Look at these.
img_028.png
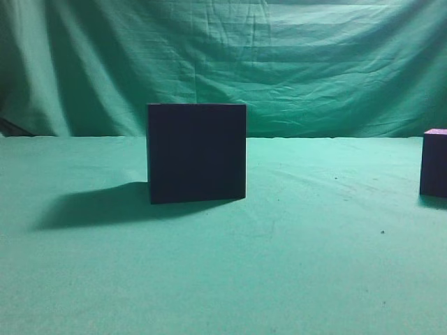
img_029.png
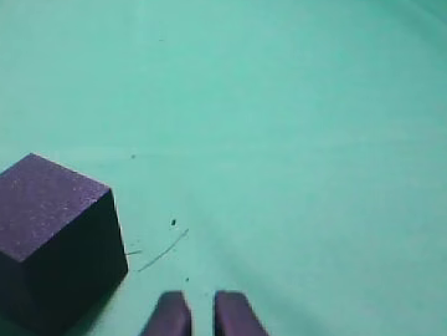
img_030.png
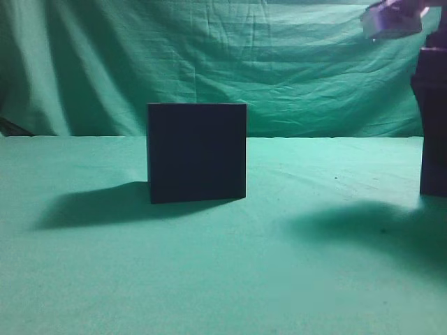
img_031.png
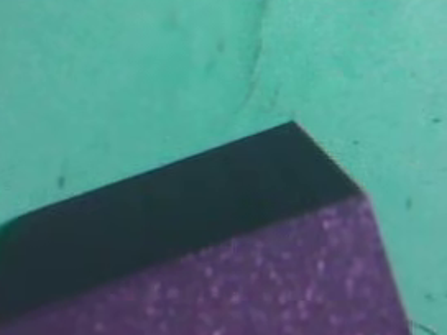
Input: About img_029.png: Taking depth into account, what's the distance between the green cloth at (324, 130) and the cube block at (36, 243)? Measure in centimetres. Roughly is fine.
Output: roughly 22cm
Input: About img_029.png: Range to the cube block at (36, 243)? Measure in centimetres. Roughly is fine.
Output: roughly 25cm
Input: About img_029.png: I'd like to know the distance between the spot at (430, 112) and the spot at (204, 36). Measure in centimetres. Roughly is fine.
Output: roughly 21cm
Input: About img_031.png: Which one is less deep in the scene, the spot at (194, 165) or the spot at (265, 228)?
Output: the spot at (265, 228)
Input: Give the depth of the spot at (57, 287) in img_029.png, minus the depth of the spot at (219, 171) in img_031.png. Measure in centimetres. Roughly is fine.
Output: 12cm
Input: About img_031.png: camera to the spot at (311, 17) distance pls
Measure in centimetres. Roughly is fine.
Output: roughly 16cm
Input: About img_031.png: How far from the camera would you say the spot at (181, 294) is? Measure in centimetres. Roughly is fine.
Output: roughly 11cm
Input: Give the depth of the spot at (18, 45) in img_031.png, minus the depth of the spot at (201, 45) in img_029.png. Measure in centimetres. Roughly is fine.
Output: -36cm
